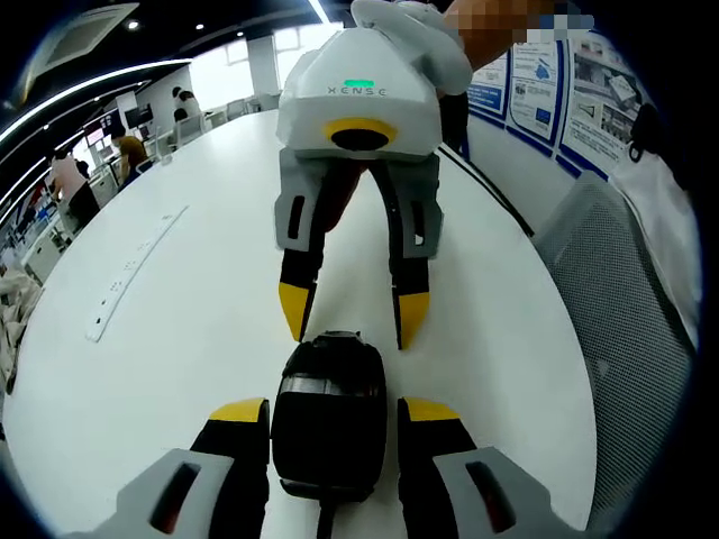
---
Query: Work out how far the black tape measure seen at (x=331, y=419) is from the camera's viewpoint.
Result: approximately 71 millimeters
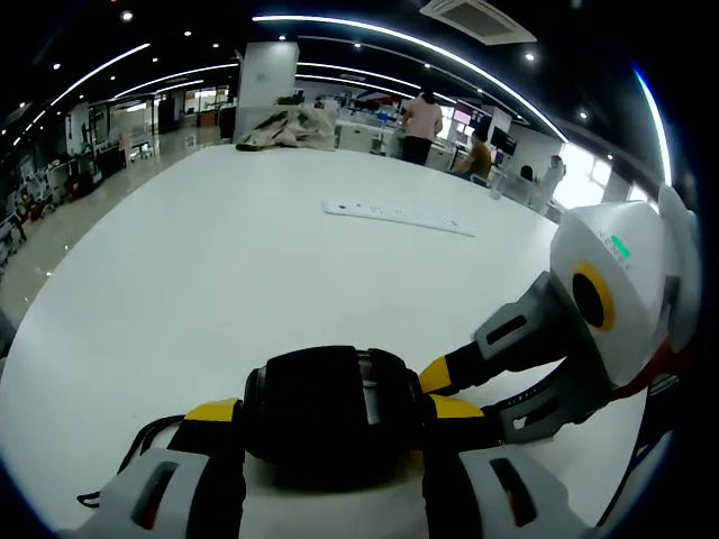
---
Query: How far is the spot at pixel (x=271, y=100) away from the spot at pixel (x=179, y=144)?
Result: approximately 2229 millimeters
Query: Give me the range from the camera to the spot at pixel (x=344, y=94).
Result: approximately 4648 millimeters
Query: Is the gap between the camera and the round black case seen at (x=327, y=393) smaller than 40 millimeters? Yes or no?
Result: no
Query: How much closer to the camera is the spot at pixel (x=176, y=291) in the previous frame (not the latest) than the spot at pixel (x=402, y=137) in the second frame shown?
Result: 2393 millimeters
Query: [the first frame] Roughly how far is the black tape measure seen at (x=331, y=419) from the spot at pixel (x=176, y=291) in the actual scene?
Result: approximately 248 millimeters
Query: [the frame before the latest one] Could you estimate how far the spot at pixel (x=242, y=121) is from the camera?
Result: approximately 1131 millimeters
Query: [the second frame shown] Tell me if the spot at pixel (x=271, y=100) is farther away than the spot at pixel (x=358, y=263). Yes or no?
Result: yes
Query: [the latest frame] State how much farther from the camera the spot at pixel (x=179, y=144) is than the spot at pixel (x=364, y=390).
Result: approximately 3257 millimeters
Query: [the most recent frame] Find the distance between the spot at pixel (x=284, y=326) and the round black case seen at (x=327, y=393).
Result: approximately 126 millimeters
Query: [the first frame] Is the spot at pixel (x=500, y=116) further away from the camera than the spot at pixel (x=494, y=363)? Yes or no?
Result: yes
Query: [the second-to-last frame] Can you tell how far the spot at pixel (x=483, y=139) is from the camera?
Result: approximately 1941 millimeters
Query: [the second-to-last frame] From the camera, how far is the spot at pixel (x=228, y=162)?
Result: approximately 517 millimeters
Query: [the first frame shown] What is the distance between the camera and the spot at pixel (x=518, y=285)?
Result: approximately 217 millimeters
